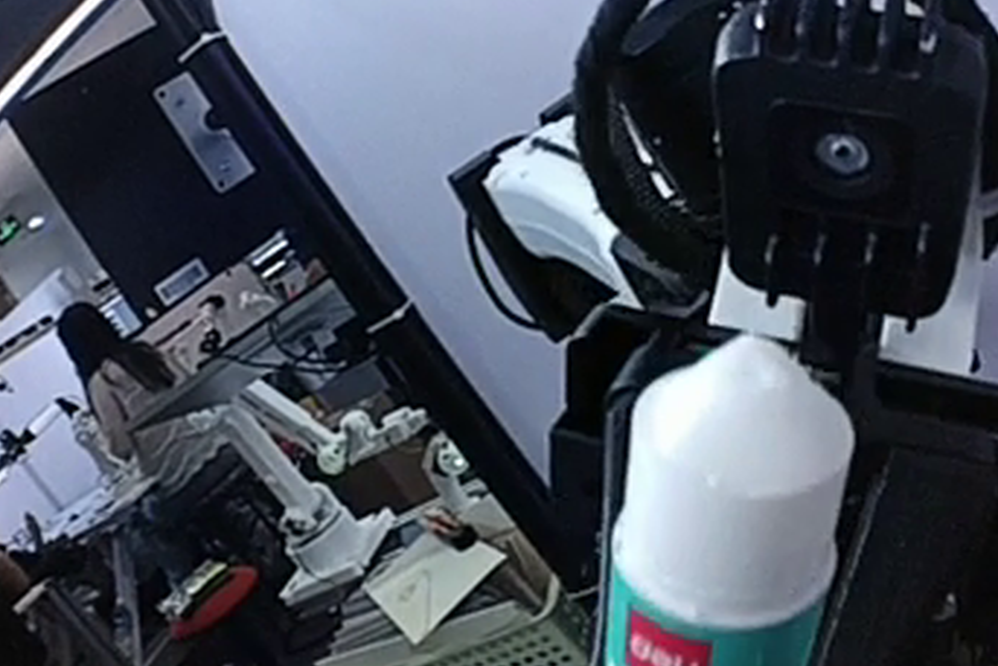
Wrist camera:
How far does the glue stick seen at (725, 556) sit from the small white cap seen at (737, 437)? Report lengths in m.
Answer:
0.011 meters
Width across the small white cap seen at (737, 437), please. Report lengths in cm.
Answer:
2.1 centimeters
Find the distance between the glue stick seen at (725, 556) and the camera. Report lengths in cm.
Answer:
8.8 centimeters
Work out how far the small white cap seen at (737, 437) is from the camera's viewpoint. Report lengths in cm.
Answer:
8.8 centimeters
